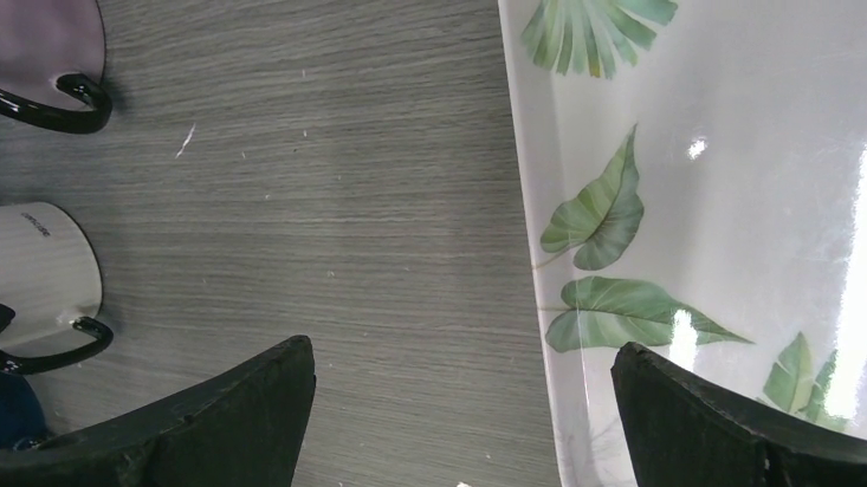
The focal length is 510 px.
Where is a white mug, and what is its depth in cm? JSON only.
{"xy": [38, 283], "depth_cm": 30.8}
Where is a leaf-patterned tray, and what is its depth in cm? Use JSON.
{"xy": [724, 142], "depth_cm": 17.4}
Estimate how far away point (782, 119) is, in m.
0.165
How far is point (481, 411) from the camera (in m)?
0.250
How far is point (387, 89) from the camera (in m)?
0.223
